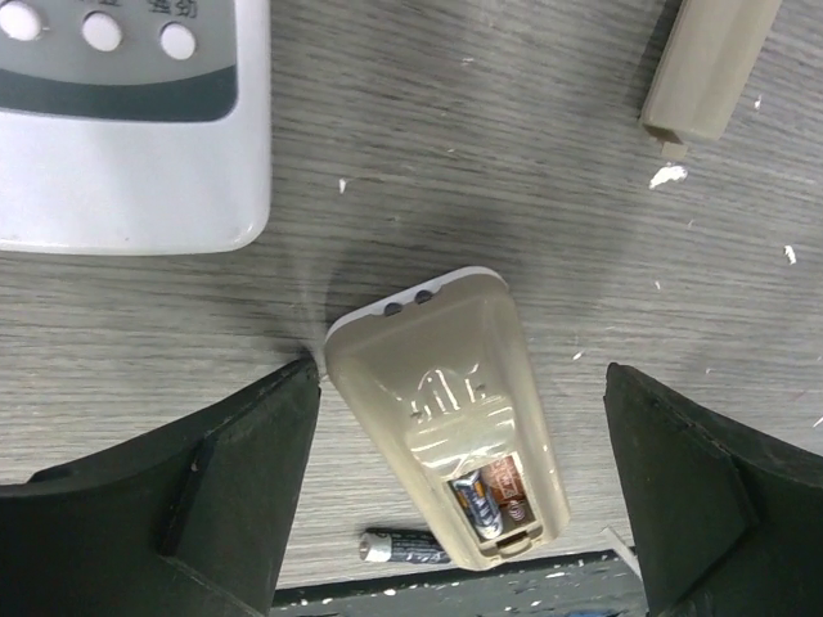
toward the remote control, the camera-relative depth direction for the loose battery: closer
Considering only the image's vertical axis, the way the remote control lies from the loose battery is up.
